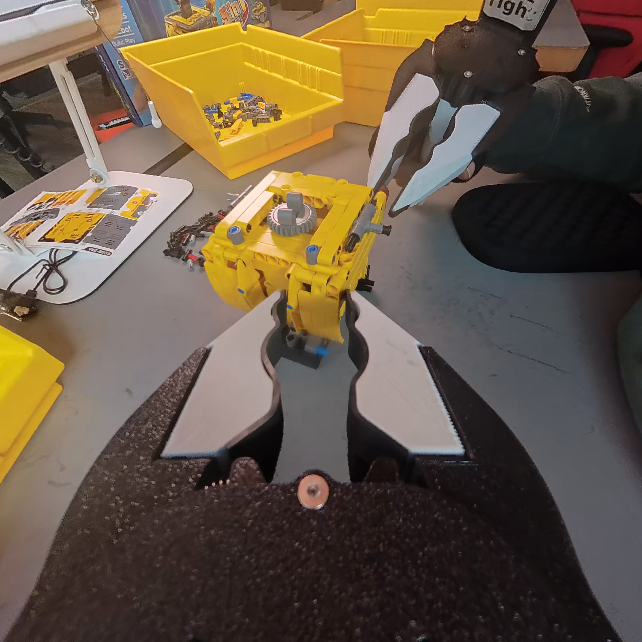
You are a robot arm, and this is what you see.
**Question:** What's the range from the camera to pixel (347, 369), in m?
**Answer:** ~0.213 m

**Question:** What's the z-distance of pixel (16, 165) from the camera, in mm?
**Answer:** ~1839 mm

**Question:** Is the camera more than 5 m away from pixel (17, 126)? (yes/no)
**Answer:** no

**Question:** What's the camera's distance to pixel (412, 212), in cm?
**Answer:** ~31.9 cm

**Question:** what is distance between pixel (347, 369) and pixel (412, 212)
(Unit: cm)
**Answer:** ~21.7 cm

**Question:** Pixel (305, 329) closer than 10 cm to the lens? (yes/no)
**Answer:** no

